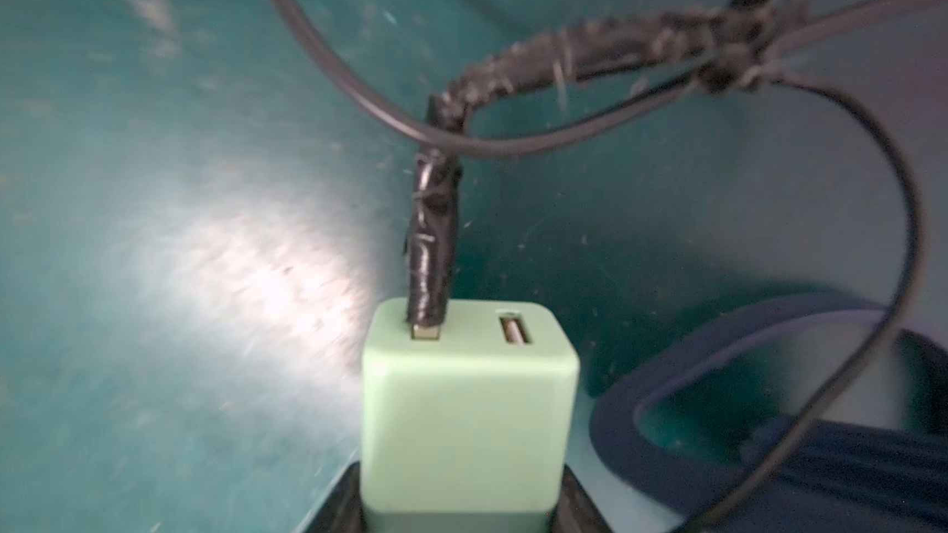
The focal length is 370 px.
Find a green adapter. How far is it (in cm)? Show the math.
Location: (469, 396)
Edge pixels: (362, 424), (569, 428)
Size in pixels = √((569 − 362)² + (428 − 424)²) = 207 px
Physical size ≈ 4.0 cm
Depth = focal length × physical size / size in pixels = 370 × 4.0 / 207 = 7.1 cm
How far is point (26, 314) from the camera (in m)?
0.108
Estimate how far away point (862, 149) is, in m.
0.107
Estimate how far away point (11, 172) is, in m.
0.096
